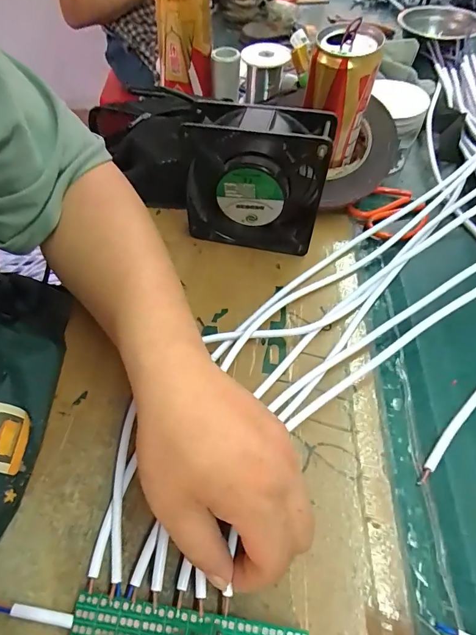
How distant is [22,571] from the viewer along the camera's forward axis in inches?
8.50

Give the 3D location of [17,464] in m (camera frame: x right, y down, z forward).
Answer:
(-0.147, 0.098, 0.234)

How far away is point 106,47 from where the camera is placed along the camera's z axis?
1081 millimetres

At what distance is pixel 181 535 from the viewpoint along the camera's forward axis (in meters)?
0.188

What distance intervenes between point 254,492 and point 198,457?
3.0 centimetres

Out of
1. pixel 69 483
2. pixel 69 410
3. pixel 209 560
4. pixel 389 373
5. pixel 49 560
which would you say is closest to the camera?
pixel 209 560

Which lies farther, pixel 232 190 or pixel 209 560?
pixel 232 190

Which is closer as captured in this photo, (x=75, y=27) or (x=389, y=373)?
(x=389, y=373)

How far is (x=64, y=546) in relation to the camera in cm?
22.5

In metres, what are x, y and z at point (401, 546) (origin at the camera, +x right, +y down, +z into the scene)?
(0.099, 0.140, 0.237)

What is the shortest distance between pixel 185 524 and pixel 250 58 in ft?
1.787

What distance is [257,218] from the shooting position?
0.349 metres

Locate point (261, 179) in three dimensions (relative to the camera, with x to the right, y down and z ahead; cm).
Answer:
(1.8, -11.4, 31.6)

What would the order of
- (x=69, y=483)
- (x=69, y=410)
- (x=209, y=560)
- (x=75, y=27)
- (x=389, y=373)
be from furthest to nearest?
(x=75, y=27) → (x=389, y=373) → (x=69, y=410) → (x=69, y=483) → (x=209, y=560)

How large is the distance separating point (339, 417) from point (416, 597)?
0.359ft

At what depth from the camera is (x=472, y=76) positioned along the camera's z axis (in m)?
0.562

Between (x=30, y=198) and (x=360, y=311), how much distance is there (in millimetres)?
271

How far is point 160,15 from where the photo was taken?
46.5 cm

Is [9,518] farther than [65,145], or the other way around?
[65,145]

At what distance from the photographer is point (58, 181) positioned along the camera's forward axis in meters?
0.258

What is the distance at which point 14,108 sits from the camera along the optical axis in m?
0.217

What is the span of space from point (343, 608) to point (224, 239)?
0.306m

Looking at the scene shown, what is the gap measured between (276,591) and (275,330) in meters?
0.176
